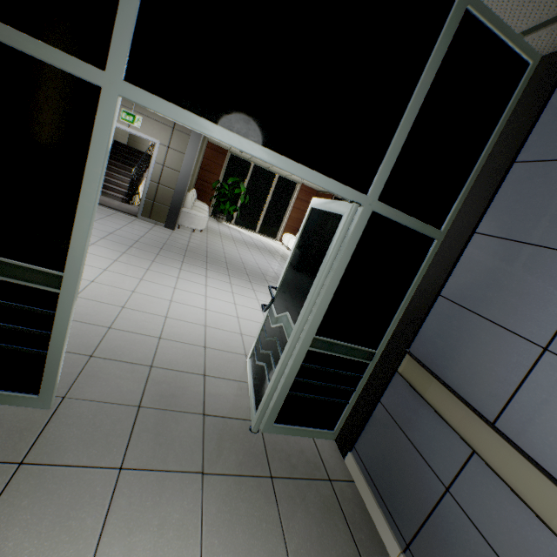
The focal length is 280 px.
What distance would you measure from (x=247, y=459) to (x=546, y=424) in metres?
1.80

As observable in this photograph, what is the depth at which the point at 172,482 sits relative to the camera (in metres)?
1.72

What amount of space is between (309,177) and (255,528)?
2.15 meters

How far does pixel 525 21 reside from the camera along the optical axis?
164cm

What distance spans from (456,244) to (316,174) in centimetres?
115

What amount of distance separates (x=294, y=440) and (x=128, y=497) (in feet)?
4.29

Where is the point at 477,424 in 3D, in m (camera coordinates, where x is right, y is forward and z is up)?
(1.09, 1.53, -0.80)

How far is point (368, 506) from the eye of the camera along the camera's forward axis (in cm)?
206

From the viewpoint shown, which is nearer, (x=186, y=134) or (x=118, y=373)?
(x=118, y=373)

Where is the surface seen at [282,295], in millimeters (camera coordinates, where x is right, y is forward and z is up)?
(39, 2791, -170)

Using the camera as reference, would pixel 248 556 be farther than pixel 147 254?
No

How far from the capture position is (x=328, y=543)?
173 centimetres

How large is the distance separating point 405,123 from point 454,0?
69 cm

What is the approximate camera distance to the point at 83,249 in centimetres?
158

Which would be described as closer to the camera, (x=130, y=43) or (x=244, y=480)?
(x=130, y=43)

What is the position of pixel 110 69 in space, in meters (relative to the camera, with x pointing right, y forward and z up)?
(-0.82, 1.35, 1.01)

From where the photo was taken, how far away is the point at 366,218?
1.92m

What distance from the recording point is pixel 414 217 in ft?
6.70

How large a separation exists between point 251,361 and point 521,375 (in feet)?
7.56

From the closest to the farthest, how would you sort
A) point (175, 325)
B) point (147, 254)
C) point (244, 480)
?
point (244, 480) → point (175, 325) → point (147, 254)

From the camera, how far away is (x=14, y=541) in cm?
124

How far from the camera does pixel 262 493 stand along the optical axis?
1867 millimetres

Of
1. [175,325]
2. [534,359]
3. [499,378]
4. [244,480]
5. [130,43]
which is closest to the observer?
[130,43]
